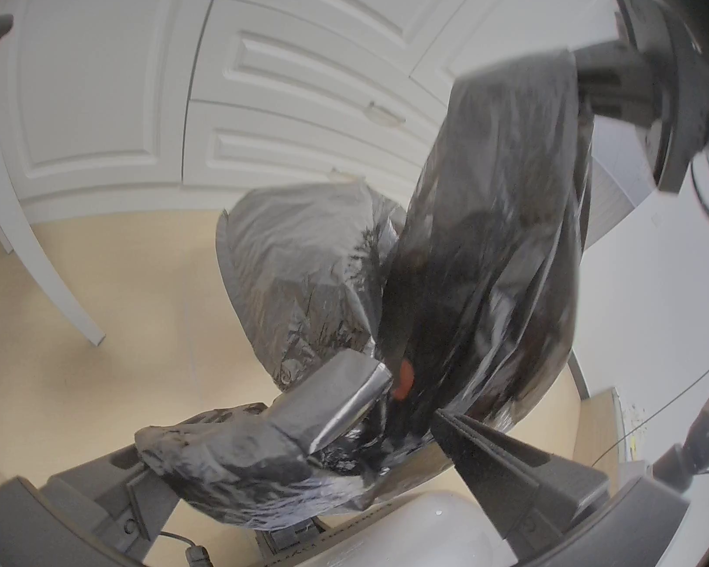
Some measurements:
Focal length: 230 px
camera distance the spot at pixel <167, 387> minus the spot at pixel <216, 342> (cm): -8
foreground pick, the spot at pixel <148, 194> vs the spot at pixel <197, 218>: spot at pixel <148, 194>
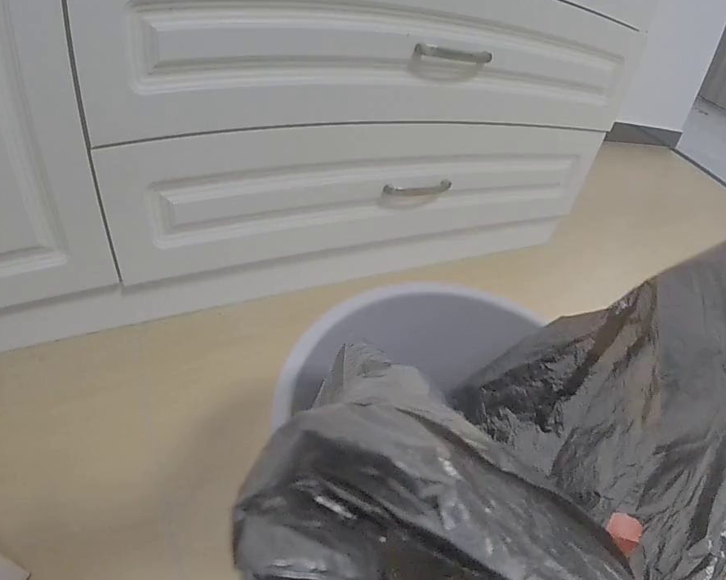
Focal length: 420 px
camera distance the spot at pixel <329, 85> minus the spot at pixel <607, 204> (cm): -68
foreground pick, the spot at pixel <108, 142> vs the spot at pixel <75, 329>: spot at pixel <108, 142>
